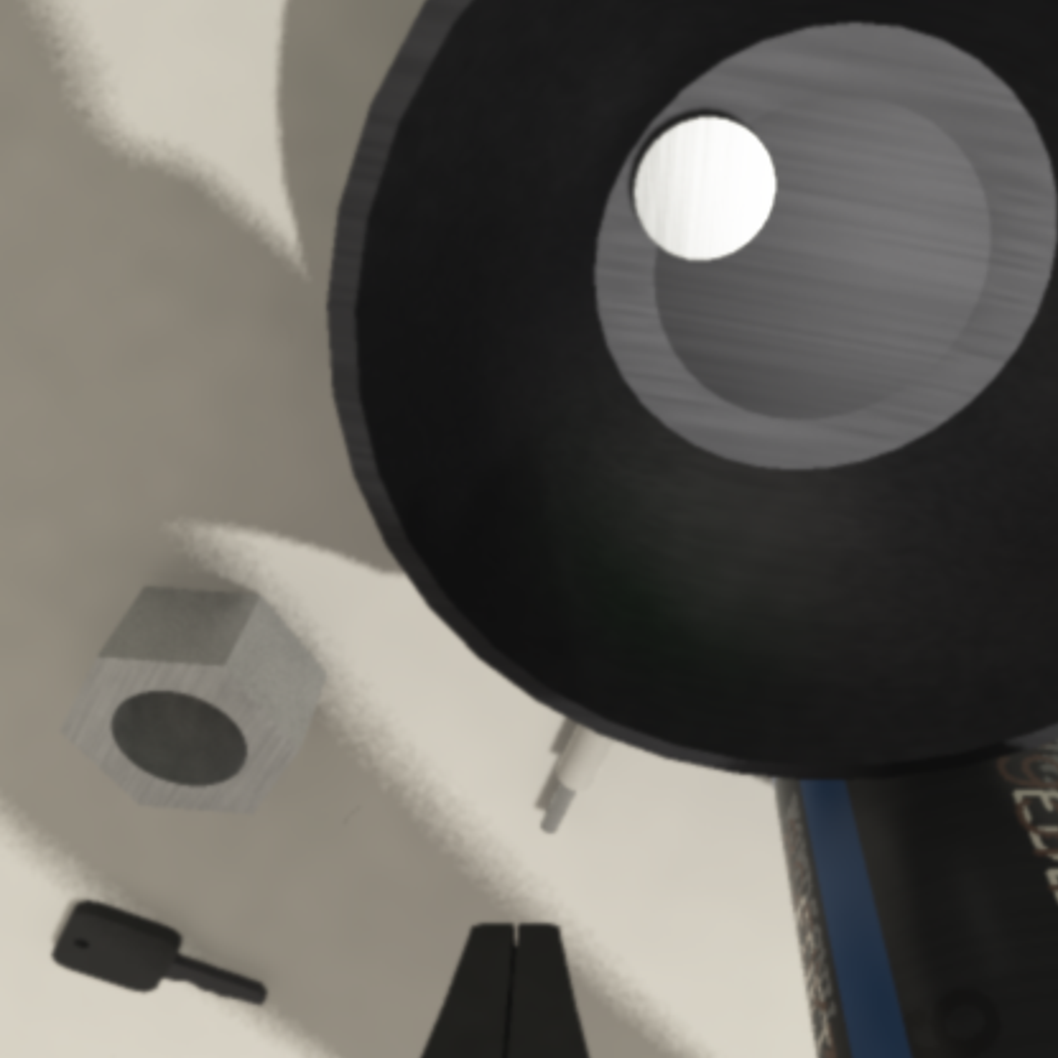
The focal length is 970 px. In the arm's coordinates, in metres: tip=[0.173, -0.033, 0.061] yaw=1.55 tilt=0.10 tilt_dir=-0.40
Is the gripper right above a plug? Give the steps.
Plug: at (577, 773)
Where the gripper would land: (549, 625)
Offset right in the picture ≈ 0.006 m
Offset up in the picture ≈ -0.032 m
Picture right, in the arm's axes = (cos(yaw), sin(yaw)) = (cos(1.55), sin(1.55)) = (0.021, 1.000)
Picture up, in the arm's axes = (-sin(yaw), cos(yaw)) = (-1.000, 0.021)
Move = offset right × picture right + offset up × picture up = 0.006 × (0.021, 1.000) + (-0.032) × (-1.000, 0.021) = (0.032, 0.005) m
New position = tip + move = (0.173, -0.033) + (0.032, 0.005) = (0.205, -0.028) m
Length of the move = √(0.032² + 0.005²) = 0.032 m
Lined up (within 0.02 m)? 0.032 ≥ 0.02, so no
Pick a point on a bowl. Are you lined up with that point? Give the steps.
Bowl: at (916, 345)
Where the gripper would land: (549, 625)
Offset right in the picture ≈ 0.057 m
Offset up in the picture ≈ 0.059 m
Picture right, in the arm's axes = (cos(yaw), sin(yaw)) = (cos(1.55), sin(1.55)) = (0.021, 1.000)
Picture up, in the arm's axes = (-sin(yaw), cos(yaw)) = (-1.000, 0.021)
Move = offset right × picture right + offset up × picture up = 0.057 × (0.021, 1.000) + 0.059 × (-1.000, 0.021) = (-0.058, 0.058) m
New position = tip + move = (0.173, -0.033) + (-0.058, 0.058) = (0.115, 0.025) m
Length of the move = √((-0.058)² + 0.058²) = 0.082 m
Lined up (within 0.02 m)? 0.082 ≥ 0.02, so no
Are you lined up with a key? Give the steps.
Key: at (141, 954)
Where the gripper would land: (549, 625)
Offset right in the picture ≈ -0.107 m
Offset up in the picture ≈ -0.108 m
Picture right, in the arm's axes = (cos(yaw), sin(yaw)) = (cos(1.55), sin(1.55)) = (0.021, 1.000)
Picture up, in the arm's axes = (-sin(yaw), cos(yaw)) = (-1.000, 0.021)
Move = offset right × picture right + offset up × picture up = -0.107 × (0.021, 1.000) + (-0.108) × (-1.000, 0.021) = (0.106, -0.109) m
New position = tip + move = (0.173, -0.033) + (0.106, -0.109) = (0.279, -0.142) m
Length of the move = √(0.106² + (-0.109)²) = 0.152 m
Lined up (within 0.02 m)? 0.152 ≥ 0.02, so no
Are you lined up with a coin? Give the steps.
Coin: at (704, 187)
Where the gripper would land: (549, 625)
Offset right in the picture ≈ 0.024 m
Offset up in the picture ≈ 0.083 m
Picture right, in the arm's axes = (cos(yaw), sin(yaw)) = (cos(1.55), sin(1.55)) = (0.021, 1.000)
Picture up, in the arm's axes = (-sin(yaw), cos(yaw)) = (-1.000, 0.021)
Move = offset right × picture right + offset up × picture up = 0.024 × (0.021, 1.000) + 0.083 × (-1.000, 0.021) = (-0.082, 0.026) m
New position = tip + move = (0.173, -0.033) + (-0.082, 0.026) = (0.091, -0.007) m
Length of the move = √((-0.082)² + 0.026²) = 0.086 m
Lined up (within 0.02 m)? 0.086 ≥ 0.02, so no
